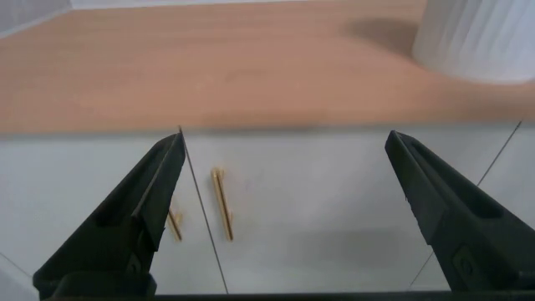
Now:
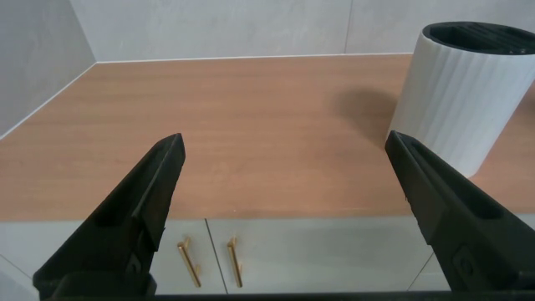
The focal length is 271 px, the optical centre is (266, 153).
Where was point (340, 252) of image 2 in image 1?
[358, 190]
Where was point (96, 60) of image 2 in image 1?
[72, 5]
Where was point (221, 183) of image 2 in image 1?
[204, 91]
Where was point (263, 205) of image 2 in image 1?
[258, 109]
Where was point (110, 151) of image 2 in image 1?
[69, 69]
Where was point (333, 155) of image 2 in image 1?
[347, 66]
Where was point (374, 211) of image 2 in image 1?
[408, 113]
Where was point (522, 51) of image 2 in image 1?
out of view
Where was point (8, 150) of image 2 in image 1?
out of view
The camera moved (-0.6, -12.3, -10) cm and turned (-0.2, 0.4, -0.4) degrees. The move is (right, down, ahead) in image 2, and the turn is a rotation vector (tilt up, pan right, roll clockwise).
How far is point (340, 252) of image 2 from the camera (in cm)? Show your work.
In image 1: (358, 190)
Lens distortion: small
Without the rotation = (358, 190) rotated by (0.2, -0.4, 0.4) degrees = (356, 190)
Shift in y = 190 − 252 = -62 px
Pixels from centre = 190 − 153 = 37 px
Depth = (focal length × move down − pixels from centre × move ahead) / shift = (271 × (-12.3) − 37 × (-10)) / (-62) = (-3333.3 − (-370)) / (-62) = -2963.3 / (-62) = 47.8 cm
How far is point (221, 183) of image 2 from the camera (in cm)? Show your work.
In image 1: (204, 91)
Lens distortion: small
Without the rotation = (204, 91) rotated by (0.2, -0.4, 0.4) degrees = (202, 89)
Shift in y = 89 − 183 = -94 px
Pixels from centre = 89 − 153 = -64 px
Depth = (focal length × move down − pixels from centre × move ahead) / shift = (271 × (-12.3) − (-64) × (-10)) / (-94) = (-3333.3 − 640) / (-94) = -3973.3 / (-94) = 42.3 cm
